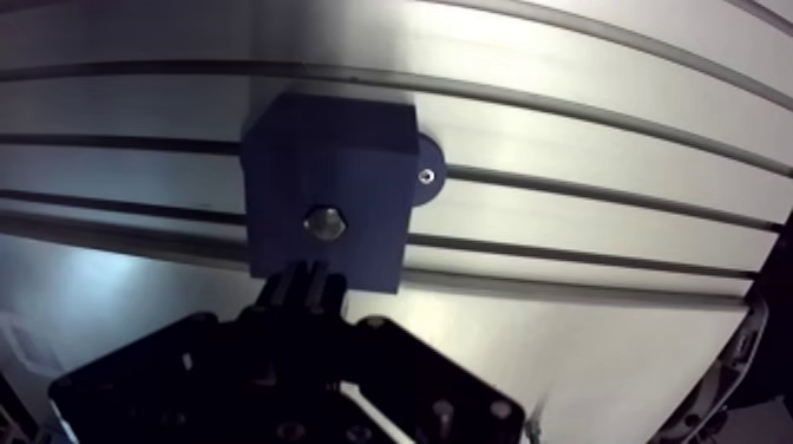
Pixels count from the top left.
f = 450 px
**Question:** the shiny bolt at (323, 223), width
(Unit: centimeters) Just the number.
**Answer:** 1.6

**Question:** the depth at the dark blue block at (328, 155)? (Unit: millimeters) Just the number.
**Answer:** 182

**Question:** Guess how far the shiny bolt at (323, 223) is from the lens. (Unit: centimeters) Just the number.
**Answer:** 19.8

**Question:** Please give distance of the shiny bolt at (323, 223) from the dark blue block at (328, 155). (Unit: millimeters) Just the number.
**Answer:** 32

